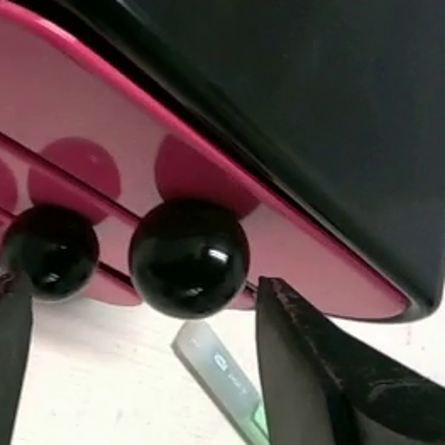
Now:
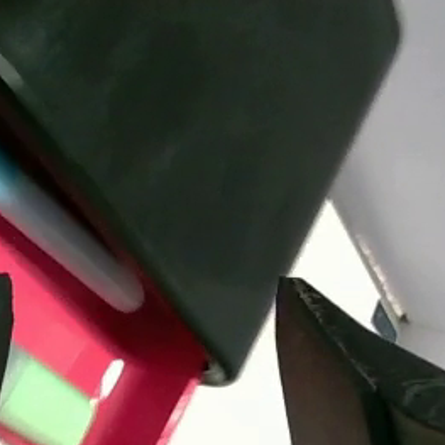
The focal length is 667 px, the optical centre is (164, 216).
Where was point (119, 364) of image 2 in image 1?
hidden
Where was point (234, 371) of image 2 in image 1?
[434, 298]
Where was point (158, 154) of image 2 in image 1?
[302, 54]
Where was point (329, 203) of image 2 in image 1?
hidden
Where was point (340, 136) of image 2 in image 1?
out of view
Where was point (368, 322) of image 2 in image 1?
out of view
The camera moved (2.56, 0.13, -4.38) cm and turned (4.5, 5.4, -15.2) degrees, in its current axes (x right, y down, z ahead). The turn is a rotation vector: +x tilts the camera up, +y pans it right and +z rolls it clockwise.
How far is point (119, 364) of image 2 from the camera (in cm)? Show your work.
In image 1: hidden, so can't triangulate
Depth ≈ 26.6 cm
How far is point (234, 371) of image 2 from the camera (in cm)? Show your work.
In image 1: (434, 298)
Lens distortion: small
With the camera's turn undone = (434, 298) rotated by (-4.5, -5.4, 15.2) degrees = (331, 407)
Disparity in x = 331 - 234 = 97 px
Pixels from centre = 331 - 164 = 167 px
Depth = (focal length × move right - pixels from centre × move ahead) / disparity = (667 × 2.56 - 167 × (-4.38)) / 97 = (1707.52 - (-731.46)) / 97 = 2438.98 / 97 = 25.1 cm
